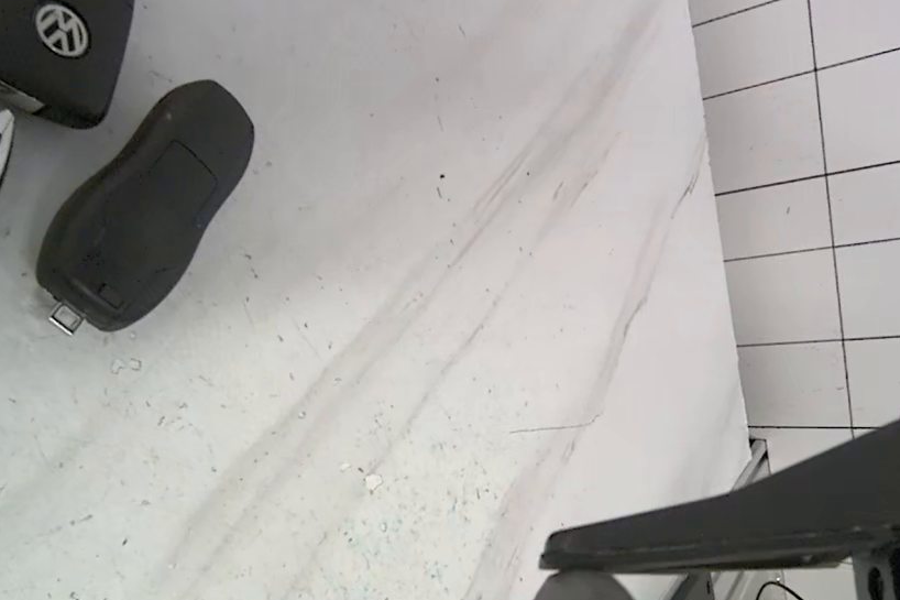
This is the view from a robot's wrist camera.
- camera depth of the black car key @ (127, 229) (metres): 0.205
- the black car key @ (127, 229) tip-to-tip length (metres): 0.082
